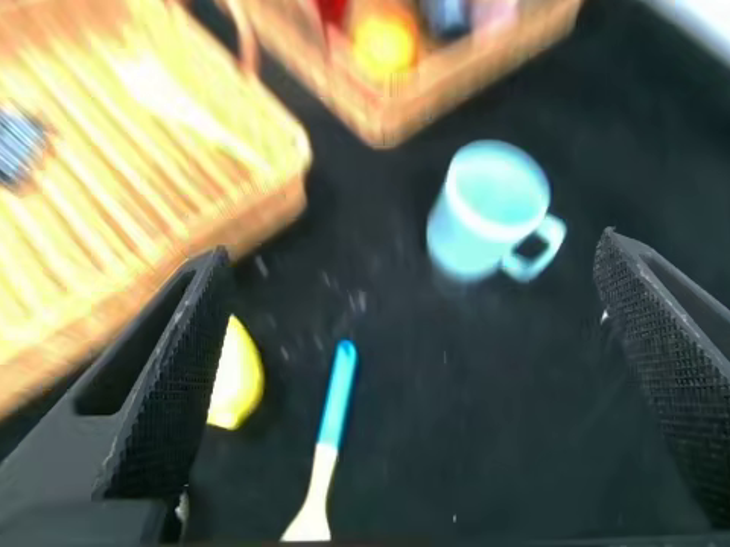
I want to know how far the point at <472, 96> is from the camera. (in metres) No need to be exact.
0.55 metres

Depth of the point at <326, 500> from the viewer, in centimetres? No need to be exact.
35 centimetres

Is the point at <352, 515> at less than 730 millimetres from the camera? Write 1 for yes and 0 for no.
1

